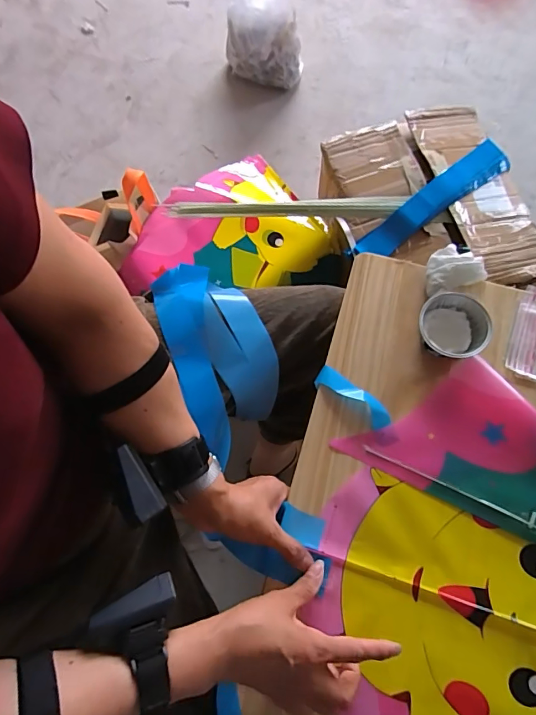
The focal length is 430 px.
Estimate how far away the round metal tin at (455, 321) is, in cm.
51.9
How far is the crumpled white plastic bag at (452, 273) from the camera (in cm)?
54.3
